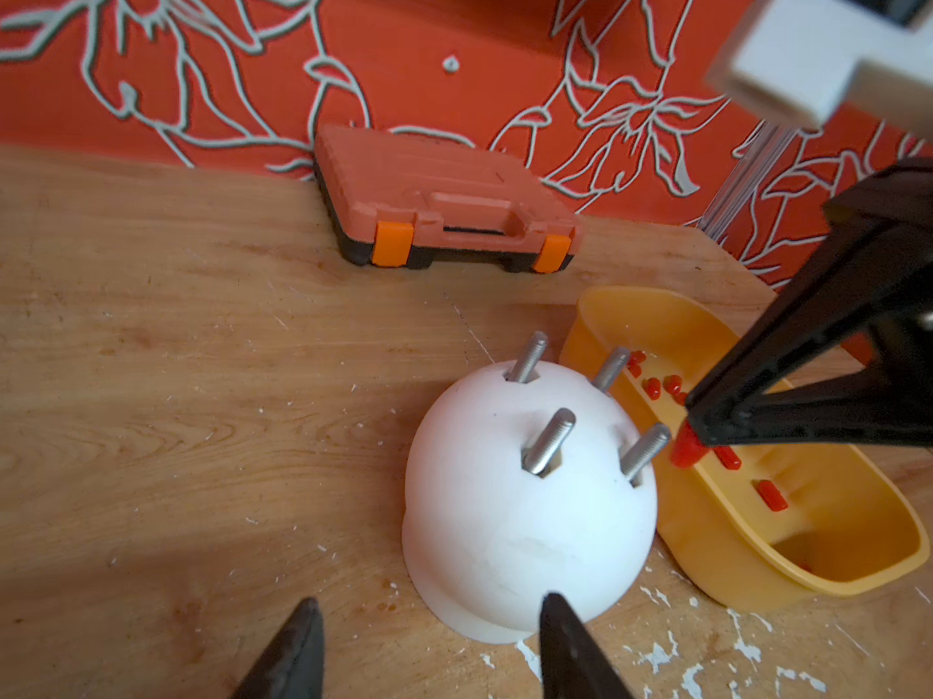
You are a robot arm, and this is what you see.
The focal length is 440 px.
The hand is nearer to either the screw at (561,424) or the yellow tray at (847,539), and that one is the screw.
